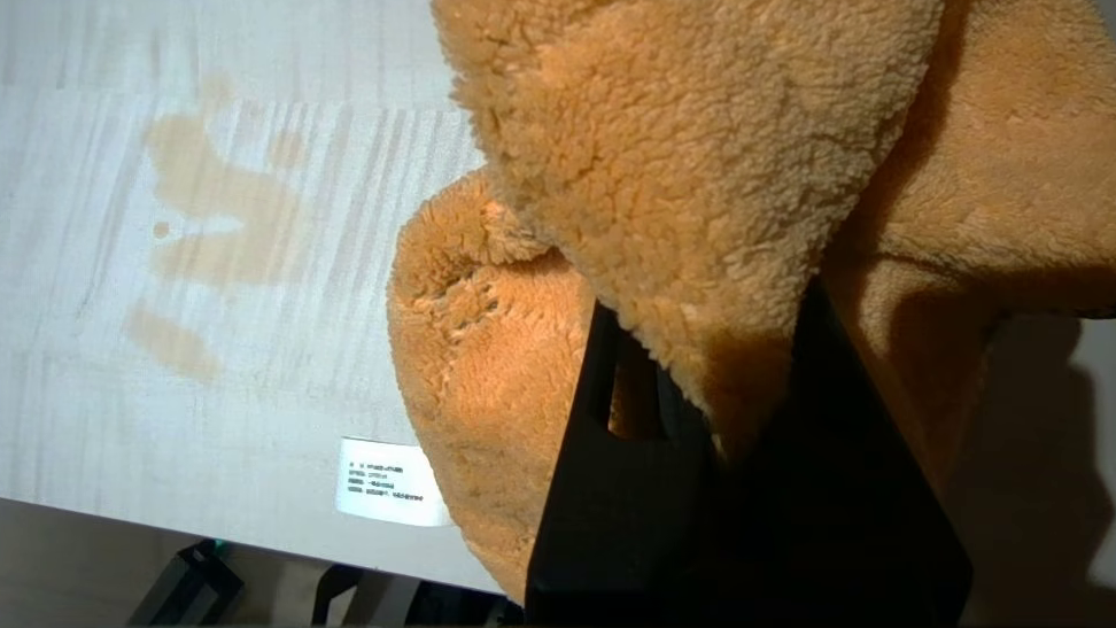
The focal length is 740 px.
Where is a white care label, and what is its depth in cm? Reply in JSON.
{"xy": [386, 477], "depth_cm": 31.9}
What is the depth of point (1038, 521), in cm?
27.2
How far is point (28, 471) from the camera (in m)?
0.353
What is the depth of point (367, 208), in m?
0.334
